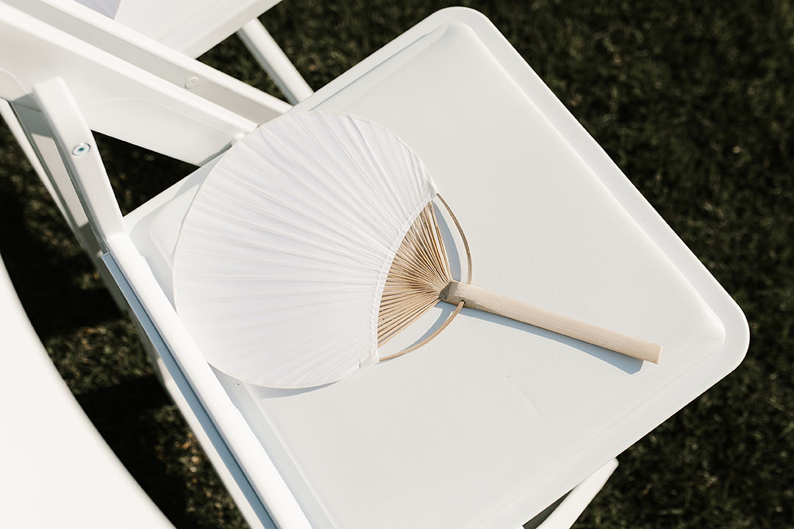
What depth does the camera see the wooden fan handle at? Round it. Answer: 85 centimeters
Before I go further, how long is the wooden fan handle? Round it. Answer: 18 centimeters
